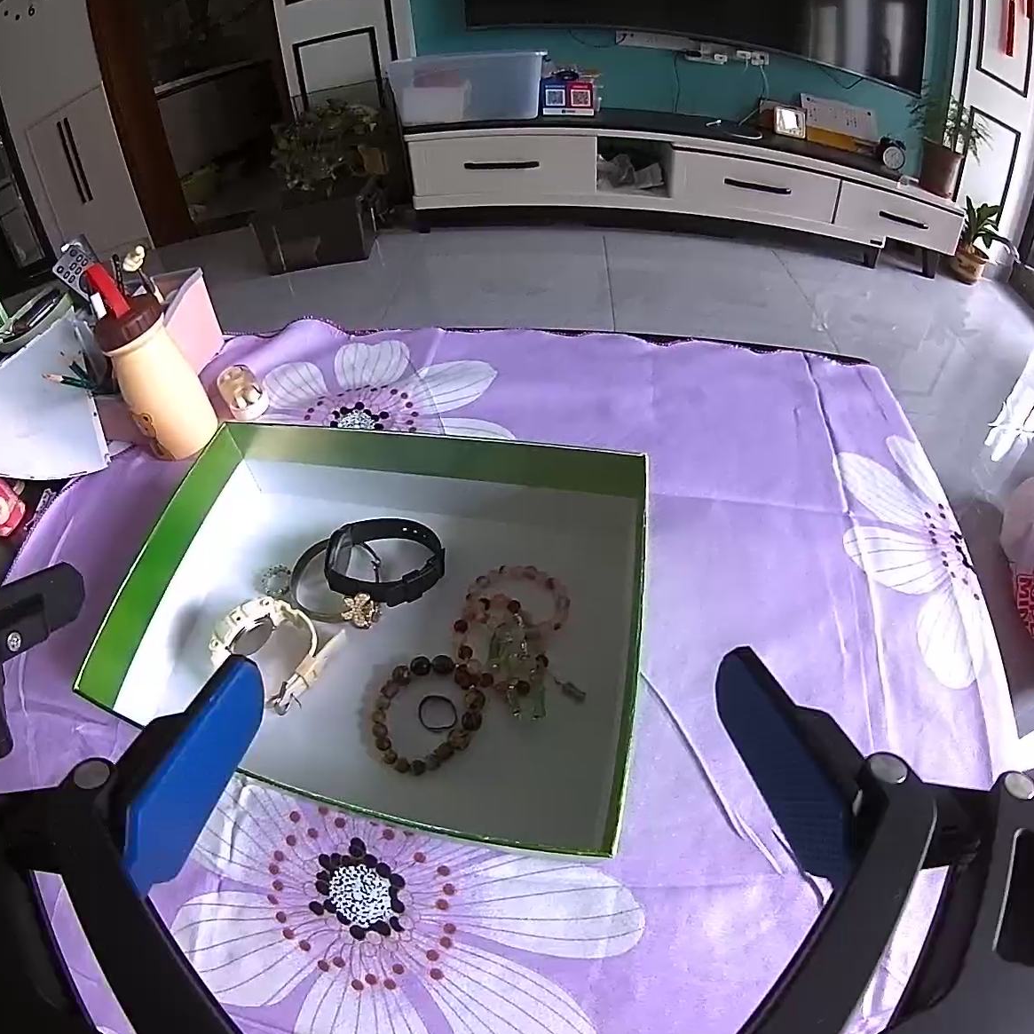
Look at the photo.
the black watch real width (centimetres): 7.1
